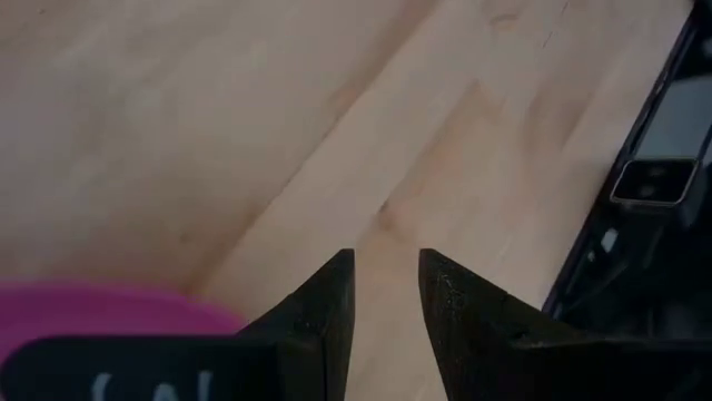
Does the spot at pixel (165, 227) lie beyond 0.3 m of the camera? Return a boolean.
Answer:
false
